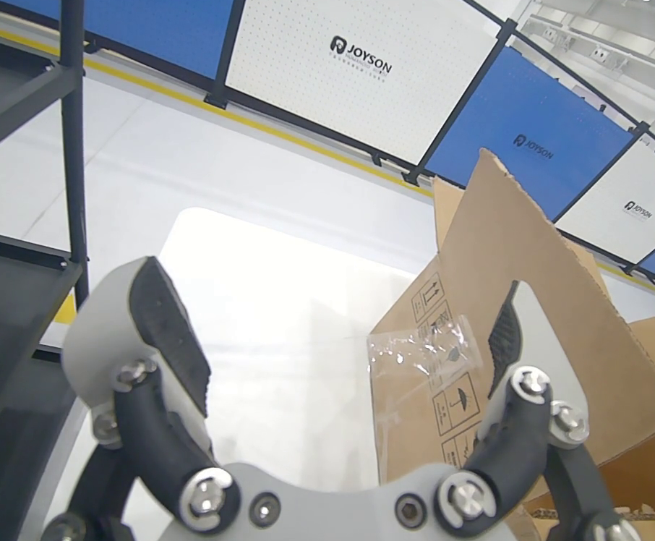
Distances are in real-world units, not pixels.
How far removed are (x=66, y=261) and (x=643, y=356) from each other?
2.490 feet

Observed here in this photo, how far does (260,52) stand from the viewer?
2.014m

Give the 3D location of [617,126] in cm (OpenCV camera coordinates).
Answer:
(222.6, -110.4, 246.5)

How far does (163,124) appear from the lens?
179.5 centimetres

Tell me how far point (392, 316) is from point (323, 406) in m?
0.128

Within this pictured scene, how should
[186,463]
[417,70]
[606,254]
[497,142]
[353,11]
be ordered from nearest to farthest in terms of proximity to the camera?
1. [186,463]
2. [353,11]
3. [417,70]
4. [497,142]
5. [606,254]

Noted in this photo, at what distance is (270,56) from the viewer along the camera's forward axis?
2033 millimetres

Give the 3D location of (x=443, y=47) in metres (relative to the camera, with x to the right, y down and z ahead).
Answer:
(0.706, -1.365, 2.039)

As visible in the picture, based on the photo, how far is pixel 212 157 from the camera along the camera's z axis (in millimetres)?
1780

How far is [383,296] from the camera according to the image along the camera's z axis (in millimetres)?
531

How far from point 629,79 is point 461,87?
408.2cm

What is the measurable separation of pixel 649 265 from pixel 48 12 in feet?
18.232

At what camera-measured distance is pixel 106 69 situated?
1910 mm

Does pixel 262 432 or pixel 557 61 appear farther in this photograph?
pixel 557 61

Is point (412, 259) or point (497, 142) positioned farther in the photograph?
point (497, 142)

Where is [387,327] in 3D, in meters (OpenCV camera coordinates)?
(0.072, 0.068, 0.414)

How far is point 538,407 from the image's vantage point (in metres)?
0.076

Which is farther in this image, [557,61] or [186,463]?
[557,61]

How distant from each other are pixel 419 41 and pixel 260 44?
0.948m

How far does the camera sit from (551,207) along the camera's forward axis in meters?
3.003

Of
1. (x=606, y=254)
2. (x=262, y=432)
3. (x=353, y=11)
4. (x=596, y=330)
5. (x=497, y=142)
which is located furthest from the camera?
(x=606, y=254)

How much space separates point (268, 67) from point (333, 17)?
0.472m

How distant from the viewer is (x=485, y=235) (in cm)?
25.5
